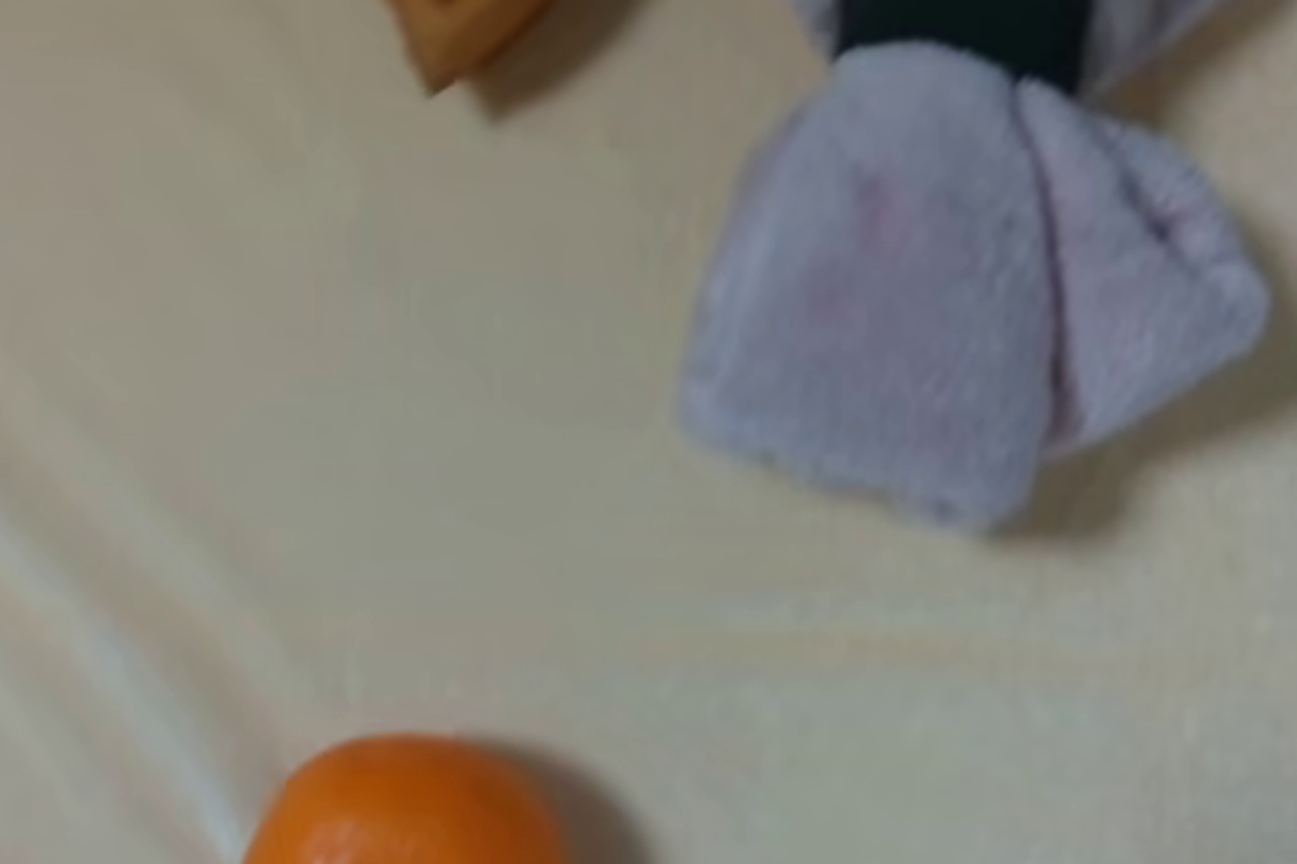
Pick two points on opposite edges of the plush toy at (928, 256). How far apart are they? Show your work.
Real size: about 11.4 cm
Edge pixels: (718, 256), (1245, 256)
Apparent size = 1245 - 718 = 527 px
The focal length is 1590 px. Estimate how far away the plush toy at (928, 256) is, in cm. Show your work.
Depth = focal length * real size / apparent size = 1590 * 11.4 / 527 = 34.4 cm
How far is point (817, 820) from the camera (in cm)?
39.2
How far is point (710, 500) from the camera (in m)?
0.388
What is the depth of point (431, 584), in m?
0.392
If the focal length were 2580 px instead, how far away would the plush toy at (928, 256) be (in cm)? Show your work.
Depth = focal length * real size / apparent size = 2580 * 11.4 / 527 = 55.8 cm
